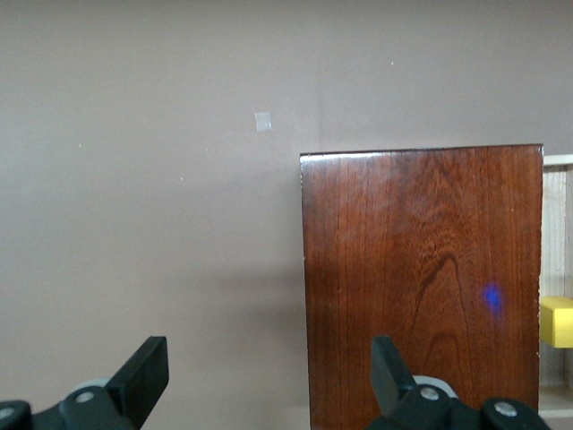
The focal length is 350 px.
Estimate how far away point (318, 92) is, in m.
0.57
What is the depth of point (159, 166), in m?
0.58
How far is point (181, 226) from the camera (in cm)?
59.1
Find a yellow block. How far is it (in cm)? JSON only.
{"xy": [556, 313], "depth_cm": 42.2}
